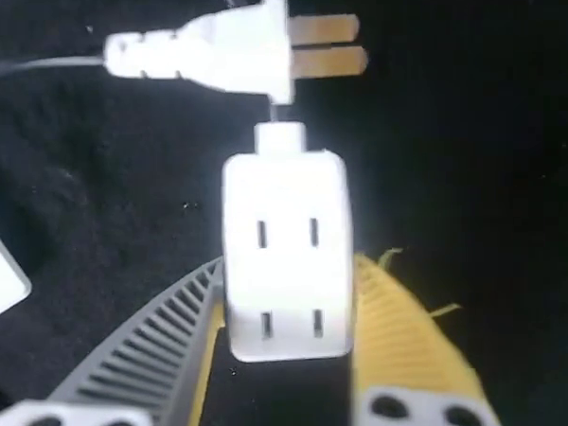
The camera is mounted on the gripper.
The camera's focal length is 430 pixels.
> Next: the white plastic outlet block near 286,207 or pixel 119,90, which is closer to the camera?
The white plastic outlet block near 286,207
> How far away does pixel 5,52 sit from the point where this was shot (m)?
~0.130 m
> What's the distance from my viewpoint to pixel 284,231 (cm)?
~10.9 cm
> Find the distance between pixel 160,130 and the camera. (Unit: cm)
~14.2 cm
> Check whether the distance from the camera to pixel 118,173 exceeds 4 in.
Yes
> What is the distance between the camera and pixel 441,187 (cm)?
~15.4 cm
